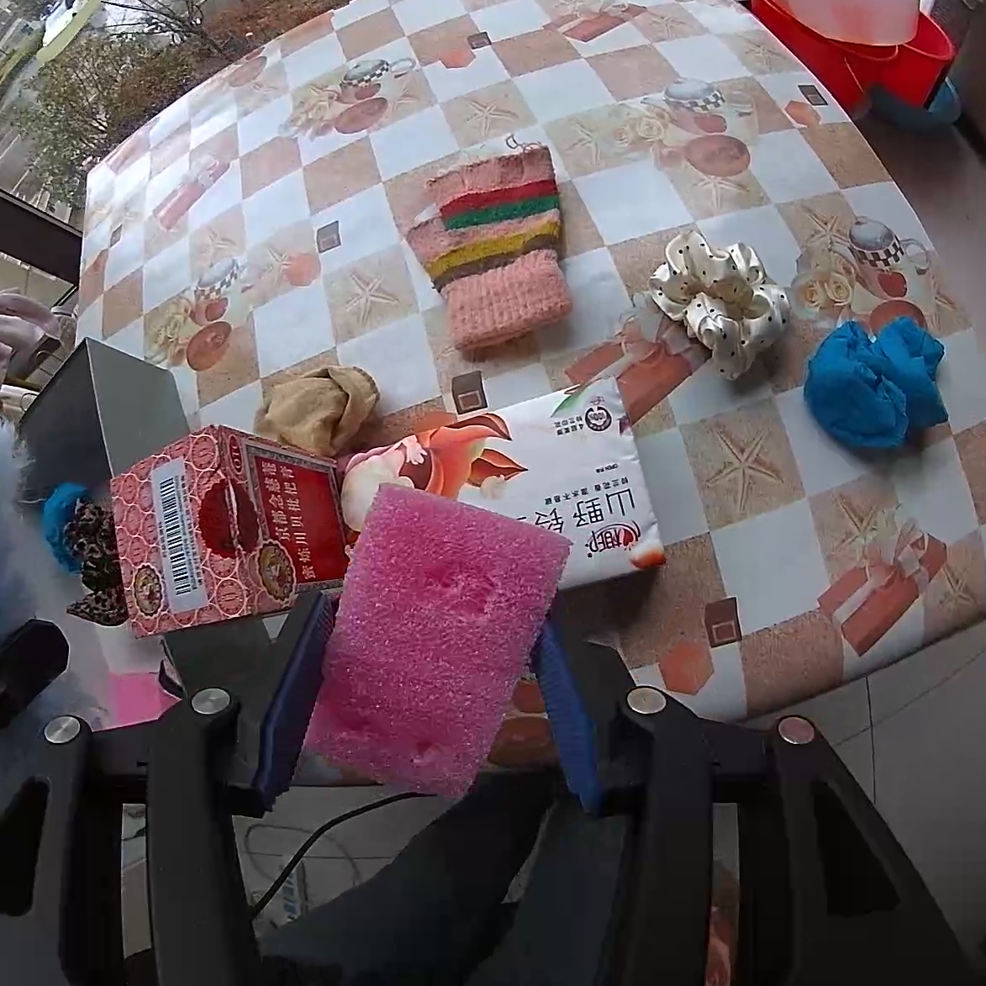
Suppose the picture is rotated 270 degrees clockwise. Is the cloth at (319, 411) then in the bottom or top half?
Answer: bottom
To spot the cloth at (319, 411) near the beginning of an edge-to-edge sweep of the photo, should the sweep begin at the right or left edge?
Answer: left
